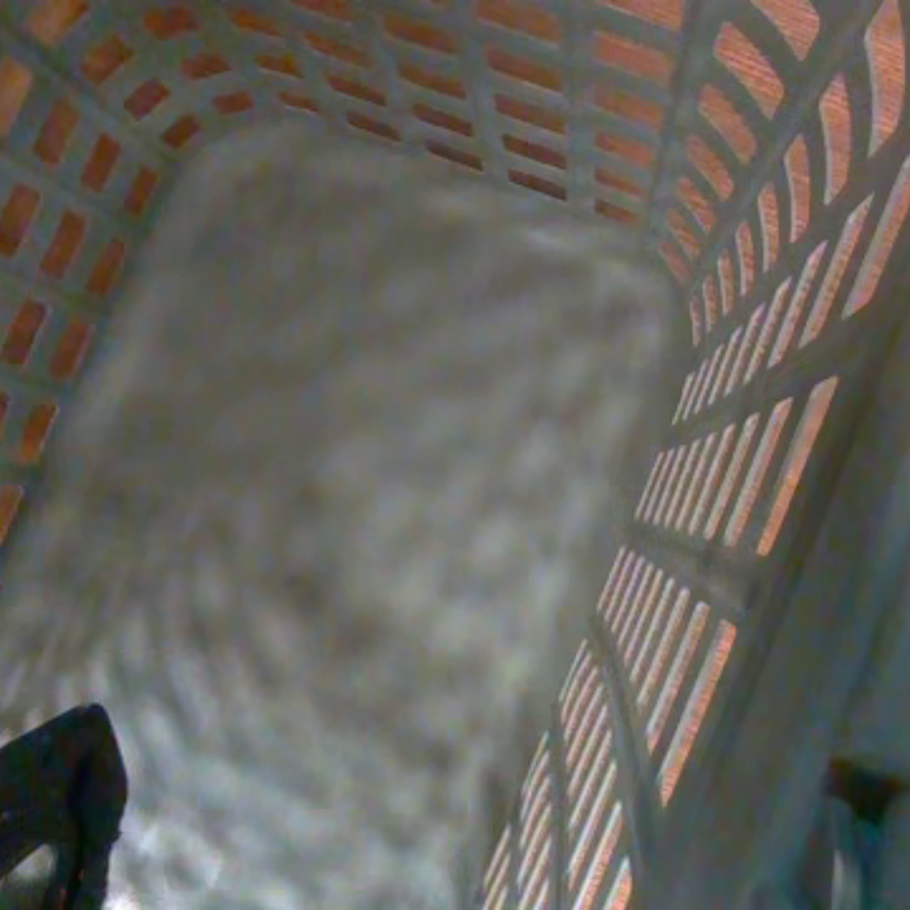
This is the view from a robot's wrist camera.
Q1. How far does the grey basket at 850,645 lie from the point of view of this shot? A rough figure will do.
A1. around 7 cm

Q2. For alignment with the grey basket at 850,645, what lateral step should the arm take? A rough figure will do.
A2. 3 cm right

